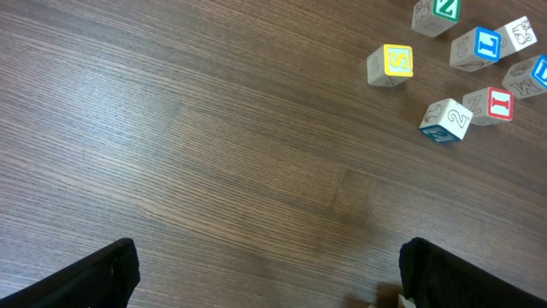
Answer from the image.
Operator: Can you see if the red-faced cube near x=491, y=102 is left of the fingertips? True or false?
Robot: False.
Operator: How far is it, along the gripper's heading, from the fingertips to the red-faced cube near x=491, y=102, in millimeters? Roughly is fine.
Robot: The red-faced cube near x=491, y=102: 196 mm.
Operator: sideways offset the cream cube near x=447, y=118 vs gripper
(in millimeters) Roughly is fine.
Robot: From here, 164 mm right.
Operator: Does the TCP fall short of the cream cube near x=447, y=118 after 300 mm along its heading? True or false?
Robot: False.
